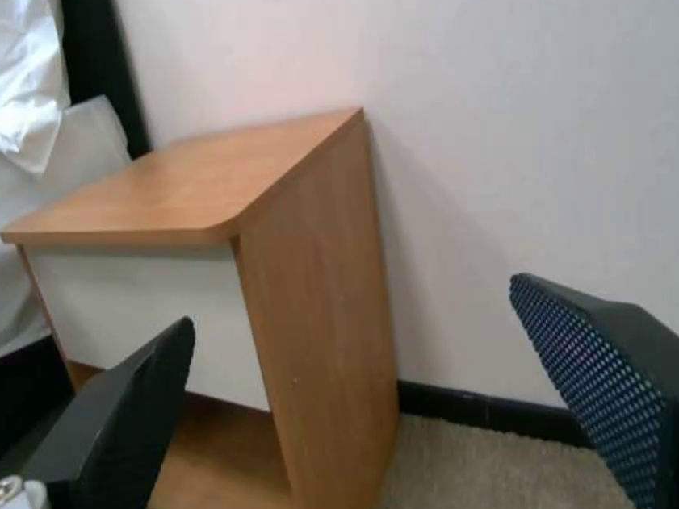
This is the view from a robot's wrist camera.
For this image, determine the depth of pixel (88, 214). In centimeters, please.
around 42.2 cm
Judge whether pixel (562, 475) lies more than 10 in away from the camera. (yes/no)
yes
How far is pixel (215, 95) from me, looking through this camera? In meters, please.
around 0.668 m
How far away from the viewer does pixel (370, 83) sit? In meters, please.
around 0.550 m
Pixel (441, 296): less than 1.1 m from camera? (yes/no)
yes
